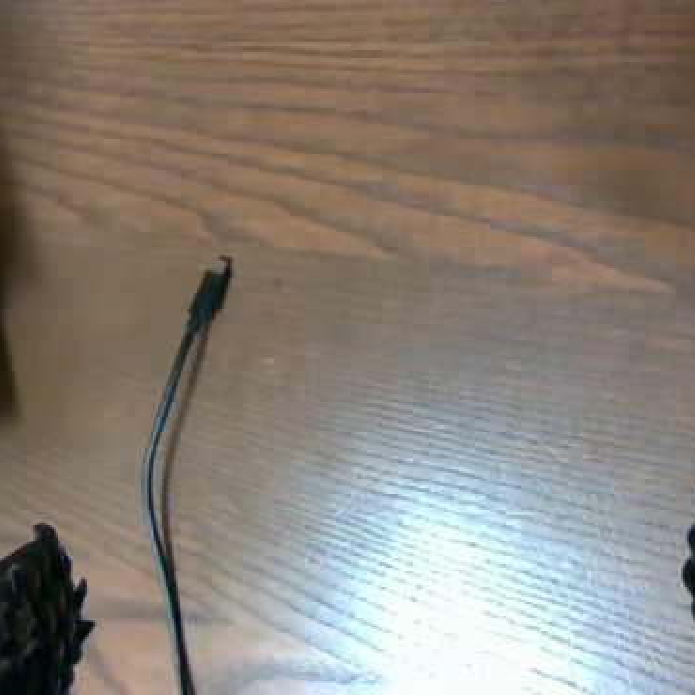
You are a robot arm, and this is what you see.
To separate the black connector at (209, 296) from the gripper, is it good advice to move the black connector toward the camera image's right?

no

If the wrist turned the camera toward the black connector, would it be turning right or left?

left

